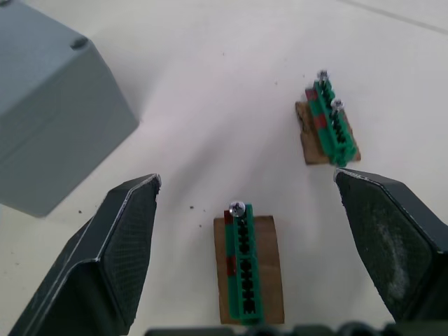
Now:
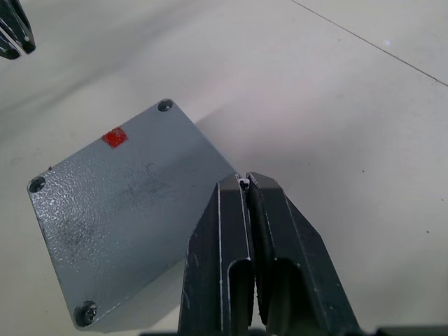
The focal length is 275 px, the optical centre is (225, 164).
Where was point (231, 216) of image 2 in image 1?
on the gripper
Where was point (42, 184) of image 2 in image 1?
out of view
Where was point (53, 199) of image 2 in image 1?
out of view
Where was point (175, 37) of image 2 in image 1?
out of view
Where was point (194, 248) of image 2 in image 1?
on the gripper
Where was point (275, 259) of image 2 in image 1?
on the gripper
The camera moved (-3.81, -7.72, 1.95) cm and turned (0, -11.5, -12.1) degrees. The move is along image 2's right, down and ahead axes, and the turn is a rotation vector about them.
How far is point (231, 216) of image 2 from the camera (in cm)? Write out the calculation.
Same point in image 1: it moves with the camera, so can't triangulate
Estimated depth ≈ 6.9 cm
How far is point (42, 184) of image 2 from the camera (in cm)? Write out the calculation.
Same point in image 1: out of view, so can't triangulate
Estimated depth ≈ 11.9 cm
